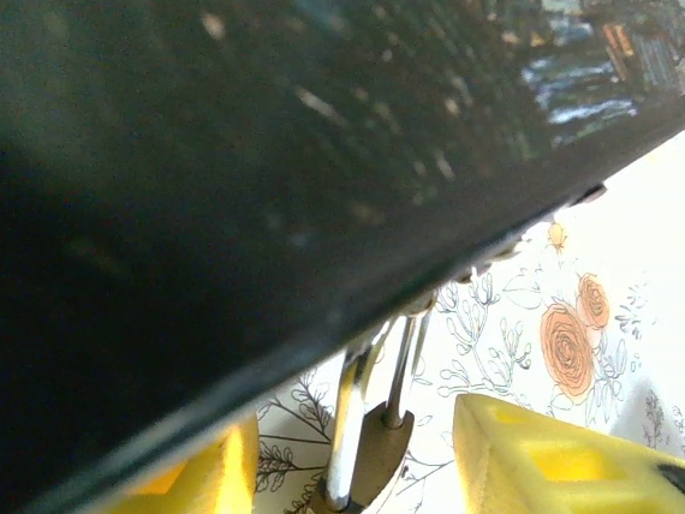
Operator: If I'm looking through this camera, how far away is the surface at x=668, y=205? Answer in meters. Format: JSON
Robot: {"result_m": 0.328}
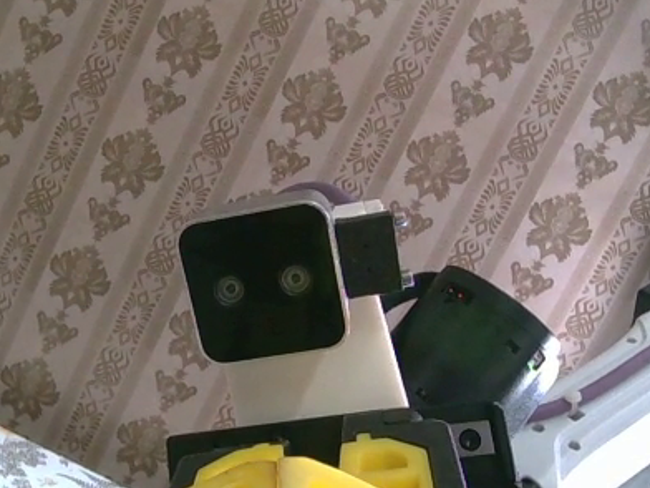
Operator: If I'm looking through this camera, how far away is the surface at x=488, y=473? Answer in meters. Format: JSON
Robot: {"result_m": 0.183}
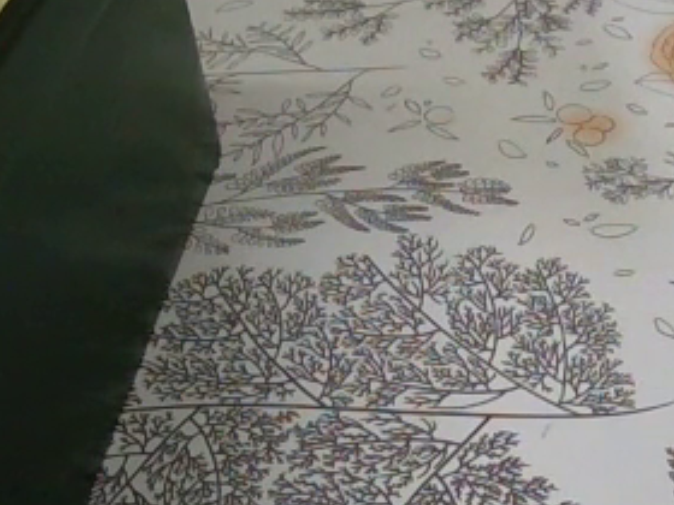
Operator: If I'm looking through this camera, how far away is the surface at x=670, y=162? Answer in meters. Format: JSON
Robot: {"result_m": 0.242}
